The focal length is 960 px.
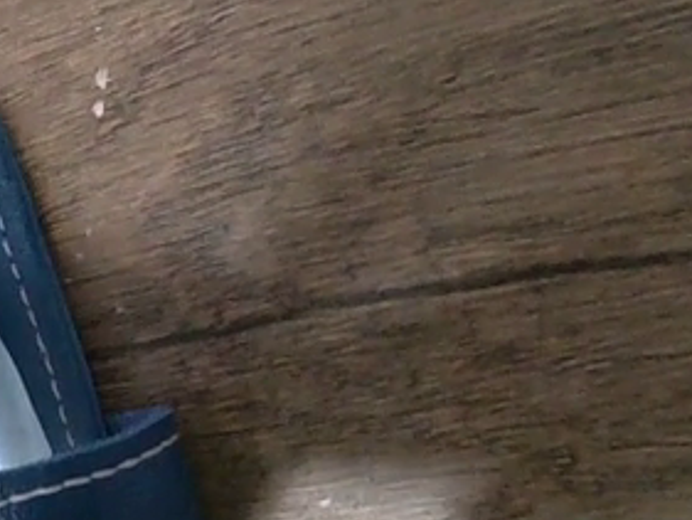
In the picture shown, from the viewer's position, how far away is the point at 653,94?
0.089 m

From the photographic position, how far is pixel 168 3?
100 mm

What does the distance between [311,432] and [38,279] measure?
0.036 metres

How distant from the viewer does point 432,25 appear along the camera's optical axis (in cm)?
9.3

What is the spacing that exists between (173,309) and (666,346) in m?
0.051

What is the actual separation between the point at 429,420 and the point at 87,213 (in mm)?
44

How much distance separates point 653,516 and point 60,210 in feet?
0.232

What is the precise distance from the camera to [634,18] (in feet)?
0.288

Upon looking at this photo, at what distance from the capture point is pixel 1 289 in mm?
108

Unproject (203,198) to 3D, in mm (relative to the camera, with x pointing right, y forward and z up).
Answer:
(-15, 103, 7)

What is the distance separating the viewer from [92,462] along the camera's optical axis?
9.3 cm

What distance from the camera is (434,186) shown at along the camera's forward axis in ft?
0.314

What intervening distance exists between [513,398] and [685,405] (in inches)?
0.61

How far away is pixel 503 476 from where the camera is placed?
0.100m

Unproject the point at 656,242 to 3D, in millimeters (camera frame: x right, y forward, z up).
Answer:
(27, 91, 1)

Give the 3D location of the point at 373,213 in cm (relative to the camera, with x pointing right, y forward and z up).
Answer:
(0.2, 9.8, 0.5)

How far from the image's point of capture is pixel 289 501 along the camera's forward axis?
108mm

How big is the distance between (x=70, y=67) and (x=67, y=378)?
35 mm
